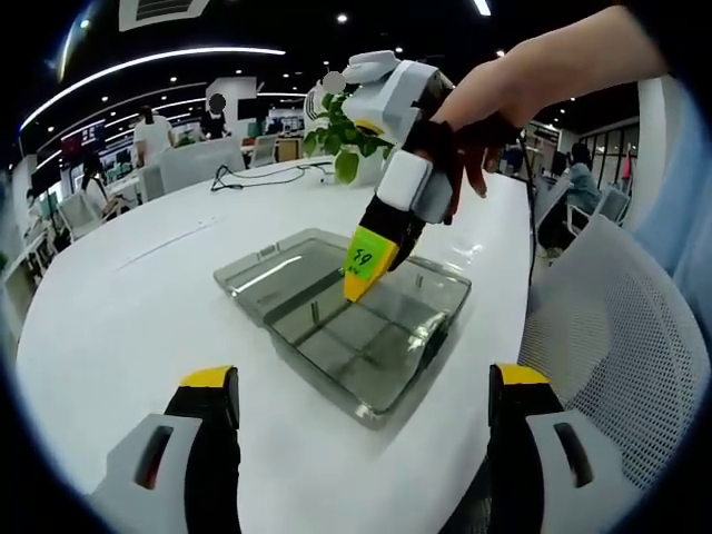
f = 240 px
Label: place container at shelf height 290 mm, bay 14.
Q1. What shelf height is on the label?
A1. 290 mm

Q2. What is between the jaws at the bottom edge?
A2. nothing

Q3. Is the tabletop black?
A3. No, the tabletop is white.

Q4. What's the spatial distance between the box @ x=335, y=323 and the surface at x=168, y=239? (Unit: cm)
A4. Around 41.5 cm, point to point.

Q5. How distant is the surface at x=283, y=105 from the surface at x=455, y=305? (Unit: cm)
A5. Roughly 577.9 cm in a straight line.

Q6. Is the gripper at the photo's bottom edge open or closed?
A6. Open

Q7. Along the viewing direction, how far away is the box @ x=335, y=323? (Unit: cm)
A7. Estimated at 22.5 cm.

